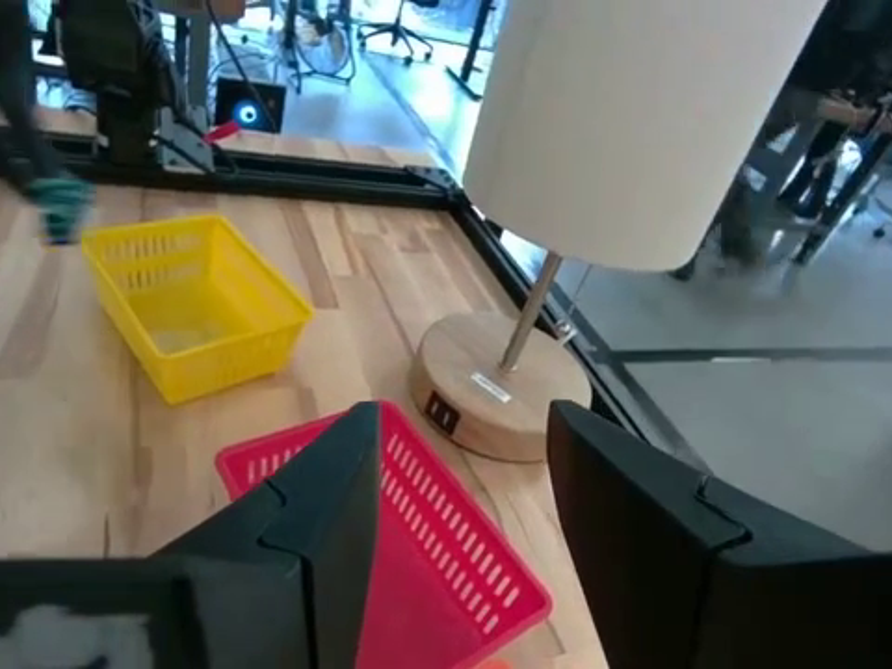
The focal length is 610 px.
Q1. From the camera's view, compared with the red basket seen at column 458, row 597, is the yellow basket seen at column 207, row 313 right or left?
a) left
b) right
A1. a)

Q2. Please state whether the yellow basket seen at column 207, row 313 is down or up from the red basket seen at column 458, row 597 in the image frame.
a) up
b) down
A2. a)

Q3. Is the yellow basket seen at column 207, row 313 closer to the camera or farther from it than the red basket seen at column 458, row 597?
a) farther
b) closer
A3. a)

